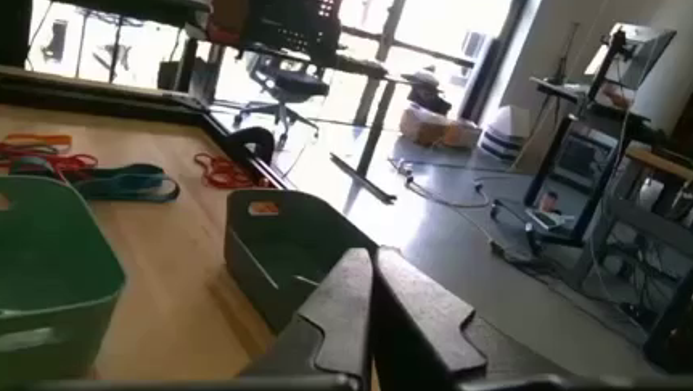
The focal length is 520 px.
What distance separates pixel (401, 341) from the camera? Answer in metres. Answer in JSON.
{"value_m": 0.08}
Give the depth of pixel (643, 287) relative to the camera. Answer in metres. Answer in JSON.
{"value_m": 2.94}
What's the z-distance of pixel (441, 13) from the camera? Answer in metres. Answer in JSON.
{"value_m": 4.97}
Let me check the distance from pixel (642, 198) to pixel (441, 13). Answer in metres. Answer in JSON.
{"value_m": 2.69}
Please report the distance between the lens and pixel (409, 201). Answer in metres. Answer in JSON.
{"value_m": 3.55}
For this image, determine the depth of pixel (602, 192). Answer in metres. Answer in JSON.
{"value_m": 3.21}
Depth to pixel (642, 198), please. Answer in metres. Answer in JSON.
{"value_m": 3.10}
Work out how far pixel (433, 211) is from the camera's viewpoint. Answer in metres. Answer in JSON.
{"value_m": 3.49}
